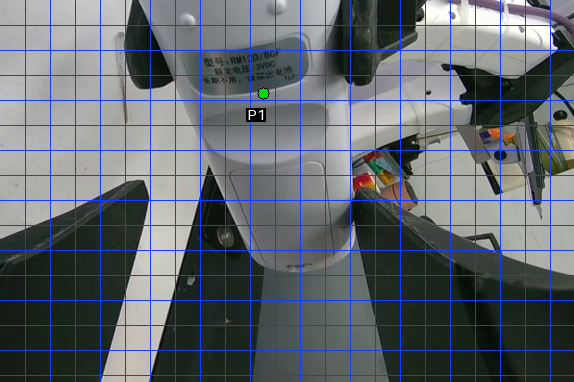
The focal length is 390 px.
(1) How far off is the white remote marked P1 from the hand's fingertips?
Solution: 6.6 cm in a straight line.
